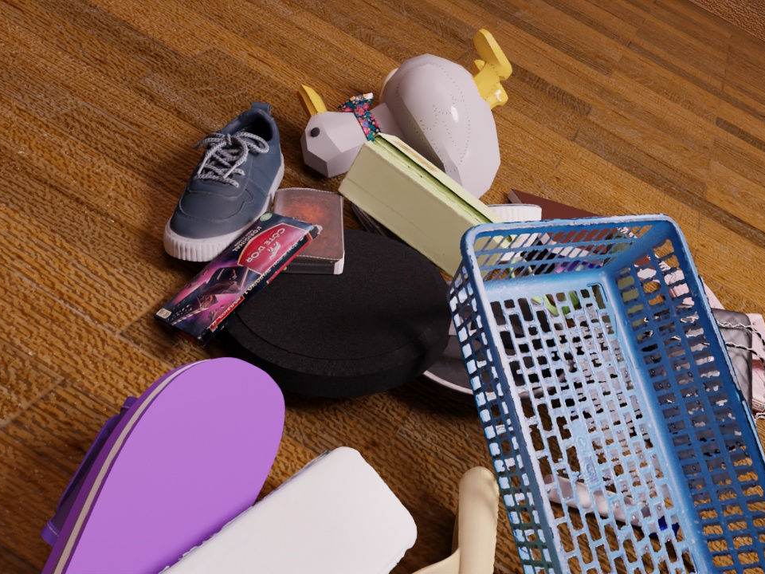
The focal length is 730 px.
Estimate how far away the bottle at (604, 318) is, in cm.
79.4
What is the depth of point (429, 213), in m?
0.741
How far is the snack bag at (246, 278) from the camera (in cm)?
66.3
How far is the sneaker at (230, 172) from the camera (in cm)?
75.8
